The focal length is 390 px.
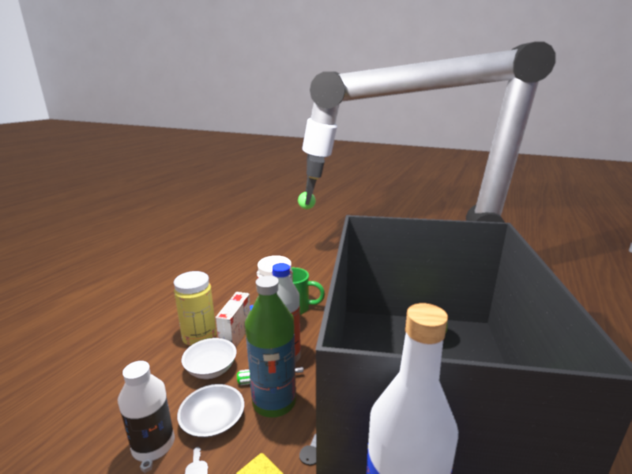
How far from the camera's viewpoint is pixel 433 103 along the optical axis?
100.92 inches

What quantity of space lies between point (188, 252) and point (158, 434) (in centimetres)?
66.3

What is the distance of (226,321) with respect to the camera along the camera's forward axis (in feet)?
2.270

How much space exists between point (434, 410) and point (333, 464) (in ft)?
0.643

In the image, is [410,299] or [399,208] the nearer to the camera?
[410,299]

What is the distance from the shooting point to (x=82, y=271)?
3.317 feet

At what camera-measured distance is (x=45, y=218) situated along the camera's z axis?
4.529 feet

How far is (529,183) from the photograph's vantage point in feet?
5.859

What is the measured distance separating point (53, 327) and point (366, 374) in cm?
70.8

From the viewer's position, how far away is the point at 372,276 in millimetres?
788

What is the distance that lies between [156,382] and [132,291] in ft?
1.561

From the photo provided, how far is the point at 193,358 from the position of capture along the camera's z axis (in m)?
0.680

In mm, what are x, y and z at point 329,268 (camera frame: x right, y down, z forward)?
(34, 82, 1023)

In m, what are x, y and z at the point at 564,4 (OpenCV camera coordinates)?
(1.343, -1.258, 2.100)

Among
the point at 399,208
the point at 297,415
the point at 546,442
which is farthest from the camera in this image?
the point at 399,208

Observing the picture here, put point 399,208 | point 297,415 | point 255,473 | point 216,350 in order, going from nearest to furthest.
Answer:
point 255,473, point 297,415, point 216,350, point 399,208

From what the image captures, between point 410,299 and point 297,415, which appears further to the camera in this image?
point 410,299

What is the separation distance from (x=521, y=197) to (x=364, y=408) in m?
1.456

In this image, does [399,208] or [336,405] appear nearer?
[336,405]

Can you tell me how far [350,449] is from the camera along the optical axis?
1.426ft

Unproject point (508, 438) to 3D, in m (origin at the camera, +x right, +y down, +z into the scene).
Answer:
(0.196, 0.205, 0.395)

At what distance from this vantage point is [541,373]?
0.359m

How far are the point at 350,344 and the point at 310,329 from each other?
89 millimetres
